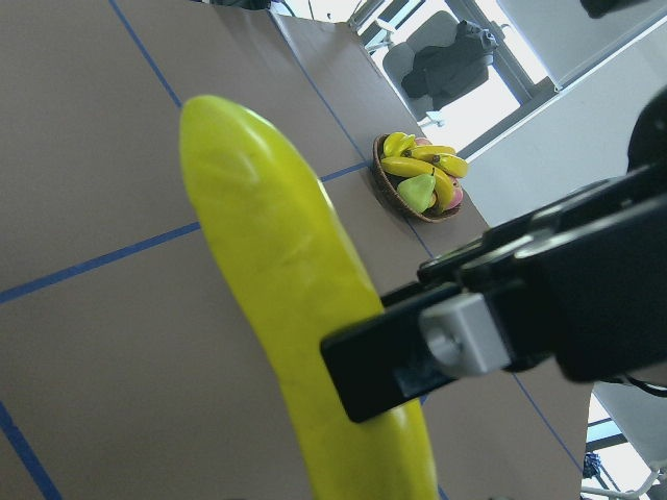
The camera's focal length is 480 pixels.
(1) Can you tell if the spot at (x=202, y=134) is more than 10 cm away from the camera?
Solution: yes
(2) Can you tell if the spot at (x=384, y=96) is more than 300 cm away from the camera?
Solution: no
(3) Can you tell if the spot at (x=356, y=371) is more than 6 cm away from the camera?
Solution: yes
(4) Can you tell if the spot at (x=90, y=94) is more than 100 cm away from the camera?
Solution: no
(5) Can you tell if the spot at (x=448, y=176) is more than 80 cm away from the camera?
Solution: yes
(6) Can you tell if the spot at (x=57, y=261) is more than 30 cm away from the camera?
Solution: yes
